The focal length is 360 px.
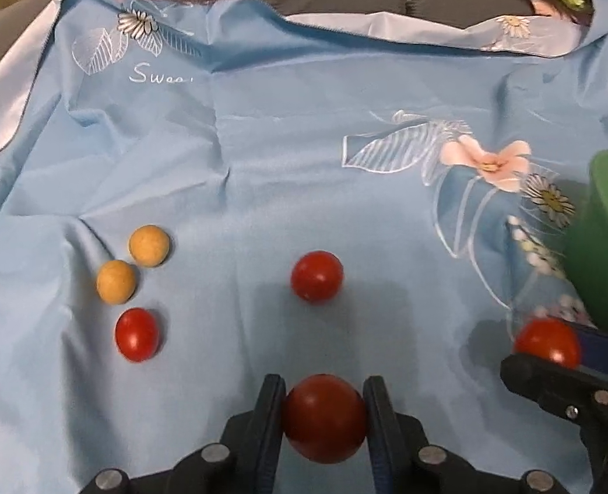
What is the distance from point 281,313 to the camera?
0.20 m

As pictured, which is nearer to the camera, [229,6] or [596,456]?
[596,456]

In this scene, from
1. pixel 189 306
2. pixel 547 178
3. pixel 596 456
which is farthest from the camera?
pixel 547 178

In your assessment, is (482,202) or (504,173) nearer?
(482,202)

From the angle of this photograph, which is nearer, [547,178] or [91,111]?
[547,178]

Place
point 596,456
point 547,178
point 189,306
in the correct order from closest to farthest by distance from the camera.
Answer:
point 596,456
point 189,306
point 547,178

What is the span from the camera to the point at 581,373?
0.09 metres

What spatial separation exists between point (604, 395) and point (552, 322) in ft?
0.15

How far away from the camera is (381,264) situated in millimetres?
221

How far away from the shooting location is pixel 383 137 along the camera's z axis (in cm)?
26.0

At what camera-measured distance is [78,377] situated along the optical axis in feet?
0.48

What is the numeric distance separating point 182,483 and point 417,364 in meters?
0.15

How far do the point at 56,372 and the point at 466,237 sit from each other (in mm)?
263

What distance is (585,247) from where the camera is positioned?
17.7 centimetres

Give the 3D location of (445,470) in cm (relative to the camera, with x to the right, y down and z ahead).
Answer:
(3.1, 4.8, 6.2)

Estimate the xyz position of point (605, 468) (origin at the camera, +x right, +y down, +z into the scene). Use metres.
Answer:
(0.081, 0.056, 0.056)

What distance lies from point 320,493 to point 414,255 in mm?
155

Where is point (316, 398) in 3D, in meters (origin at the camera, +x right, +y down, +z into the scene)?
(0.003, 0.045, 0.099)

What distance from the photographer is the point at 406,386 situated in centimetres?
17.0

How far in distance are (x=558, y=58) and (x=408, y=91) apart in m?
0.36

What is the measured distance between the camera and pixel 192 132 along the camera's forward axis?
274 millimetres

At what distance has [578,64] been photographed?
45.3 cm

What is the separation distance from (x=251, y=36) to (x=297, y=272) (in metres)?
0.37
